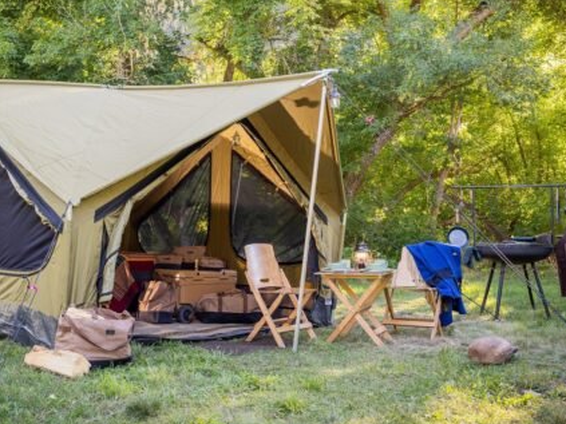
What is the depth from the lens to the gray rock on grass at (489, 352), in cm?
453.7
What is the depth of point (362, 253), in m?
5.71
